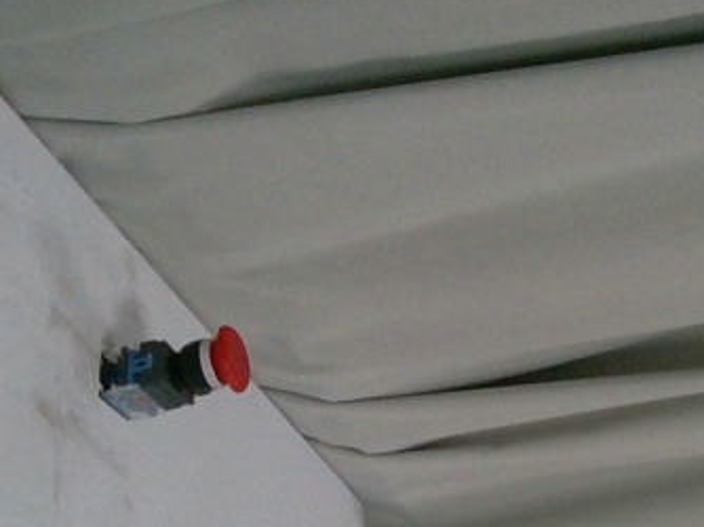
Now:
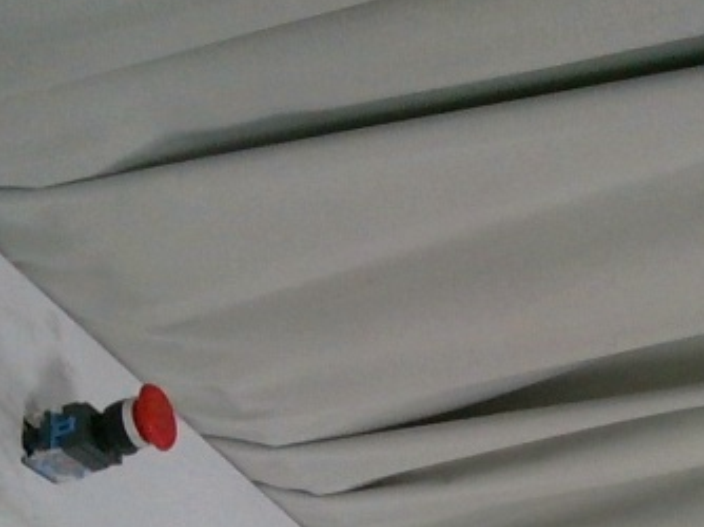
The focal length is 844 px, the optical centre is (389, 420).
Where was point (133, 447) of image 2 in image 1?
[208, 388]
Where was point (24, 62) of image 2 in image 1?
out of view
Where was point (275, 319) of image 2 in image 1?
[345, 271]
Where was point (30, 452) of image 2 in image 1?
[107, 386]
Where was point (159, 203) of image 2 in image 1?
[246, 145]
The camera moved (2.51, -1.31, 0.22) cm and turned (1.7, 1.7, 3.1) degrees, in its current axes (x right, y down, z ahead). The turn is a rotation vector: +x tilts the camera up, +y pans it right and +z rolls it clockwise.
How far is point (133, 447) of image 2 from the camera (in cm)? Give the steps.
Match in image 1: (208, 388)
Lens distortion: small
With the camera's turn undone = (208, 388) rotated by (-1.7, -1.7, -3.1) degrees = (181, 423)
Parallax in x = 181 - 133 = 48 px
Pixels from centre = 181 - 389 = -208 px
Depth = (focal length * move right - pixels from centre * move ahead) / parallax = (844 * 2.51 - (-208) * 0.22) / 48 = (2118.44 - (-45.76)) / 48 = 2164.2 / 48 = 45.1 cm
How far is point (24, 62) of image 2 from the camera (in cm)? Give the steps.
Match in image 1: out of view, so can't triangulate
Estimated depth: about 34.0 cm
